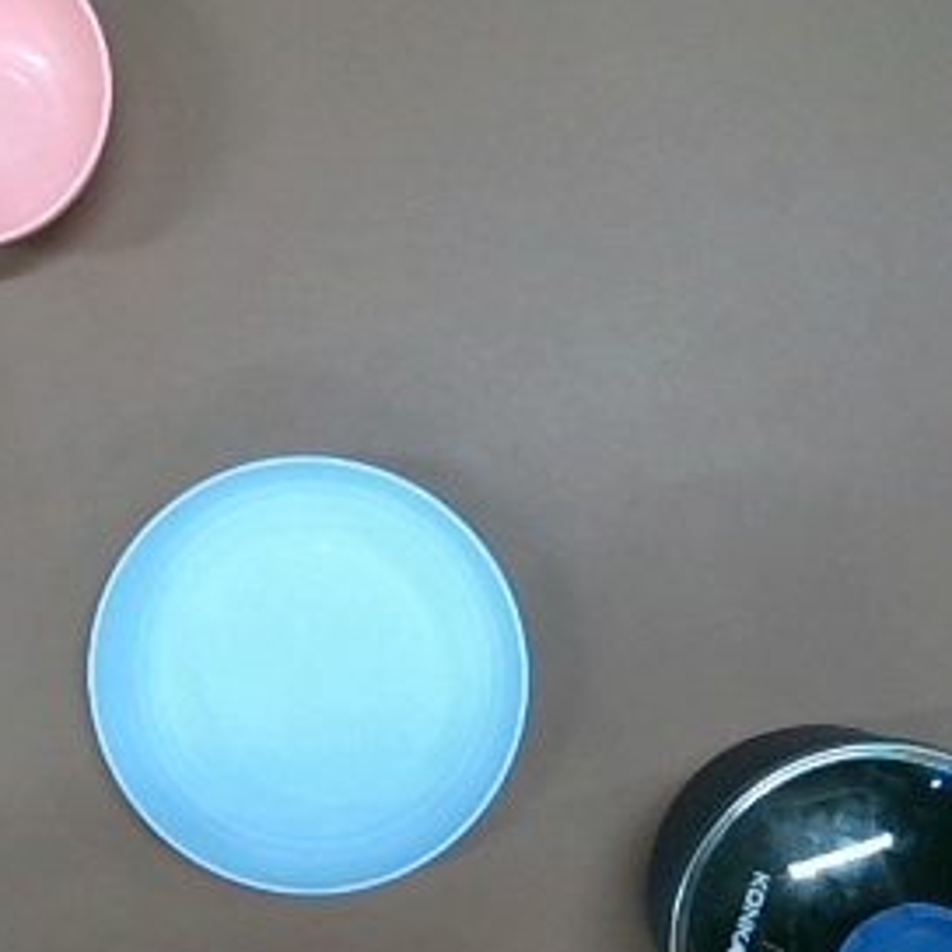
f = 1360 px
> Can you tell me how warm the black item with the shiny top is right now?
I can't tell its temperature from what I see.
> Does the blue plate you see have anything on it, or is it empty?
It is empty.
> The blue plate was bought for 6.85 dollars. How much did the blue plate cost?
The blue plate cost 6.85 dollars.
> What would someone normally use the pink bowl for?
It is normally used for holding or serving food.
> Ignore everything else; how wide is the light blue plate at pixel (309,673)? Answer in a sentence.
It measures about 7.9 inches.
